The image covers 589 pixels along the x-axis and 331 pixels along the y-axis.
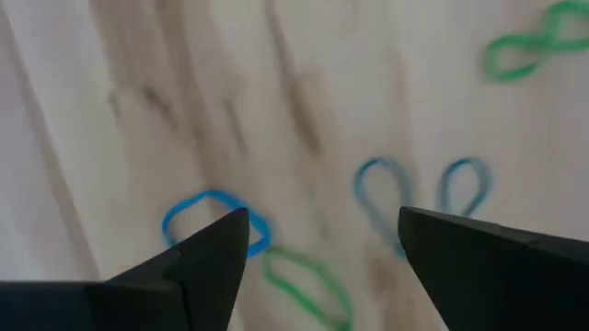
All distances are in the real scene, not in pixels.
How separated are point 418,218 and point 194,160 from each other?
0.460 ft

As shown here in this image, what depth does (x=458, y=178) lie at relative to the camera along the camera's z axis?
184 mm

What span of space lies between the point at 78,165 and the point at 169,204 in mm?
63

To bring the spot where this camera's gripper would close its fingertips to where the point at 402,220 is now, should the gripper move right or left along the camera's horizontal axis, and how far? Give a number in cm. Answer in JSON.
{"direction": "right", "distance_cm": 2.6}

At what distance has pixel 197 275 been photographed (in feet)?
0.220

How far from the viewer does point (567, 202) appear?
0.607 ft

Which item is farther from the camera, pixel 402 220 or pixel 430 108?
pixel 430 108

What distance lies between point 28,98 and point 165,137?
8.7 cm

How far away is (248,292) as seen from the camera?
0.202m

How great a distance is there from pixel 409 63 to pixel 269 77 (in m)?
0.083

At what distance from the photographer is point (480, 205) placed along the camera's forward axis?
0.187 m

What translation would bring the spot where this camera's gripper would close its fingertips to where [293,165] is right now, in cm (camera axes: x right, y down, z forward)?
(-1.2, -1.9, 7.6)

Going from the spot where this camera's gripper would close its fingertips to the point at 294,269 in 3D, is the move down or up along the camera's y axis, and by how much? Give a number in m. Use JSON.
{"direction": "down", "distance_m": 0.050}

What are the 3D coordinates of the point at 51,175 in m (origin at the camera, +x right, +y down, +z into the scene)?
(-0.157, 0.005, 0.190)

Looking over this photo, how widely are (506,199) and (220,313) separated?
187 millimetres

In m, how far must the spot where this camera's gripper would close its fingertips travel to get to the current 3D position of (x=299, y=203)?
0.081

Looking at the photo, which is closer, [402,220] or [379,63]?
[402,220]

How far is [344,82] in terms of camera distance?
0.577 ft

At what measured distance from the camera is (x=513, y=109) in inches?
6.93

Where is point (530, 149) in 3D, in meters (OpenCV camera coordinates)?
(0.143, -0.011, 0.180)

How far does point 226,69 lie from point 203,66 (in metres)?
0.014

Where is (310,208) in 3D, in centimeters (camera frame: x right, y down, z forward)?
(0.9, 2.6, 19.0)

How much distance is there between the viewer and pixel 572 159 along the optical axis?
18.0 cm

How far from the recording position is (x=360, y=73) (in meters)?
0.175
